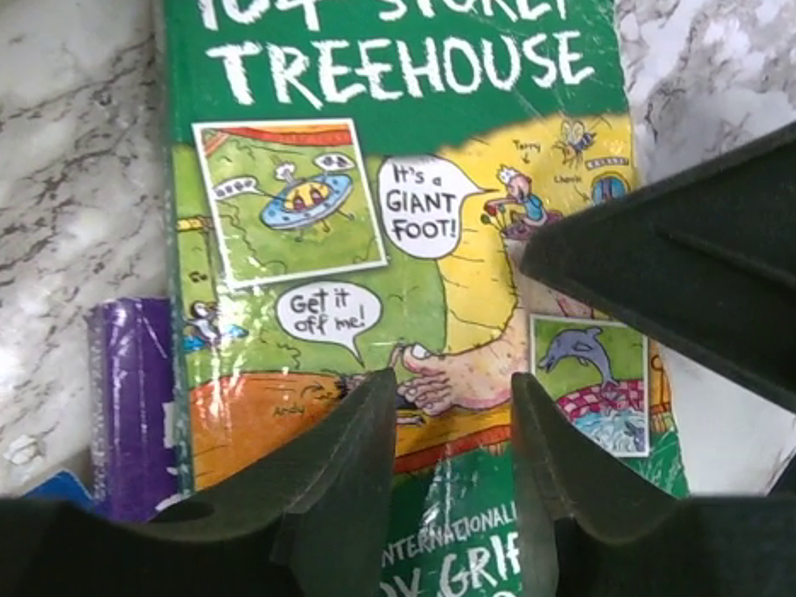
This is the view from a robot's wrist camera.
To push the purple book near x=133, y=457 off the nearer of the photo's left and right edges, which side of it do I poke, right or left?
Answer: right
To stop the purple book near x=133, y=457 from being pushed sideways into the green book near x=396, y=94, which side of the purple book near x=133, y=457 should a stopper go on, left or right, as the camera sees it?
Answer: right
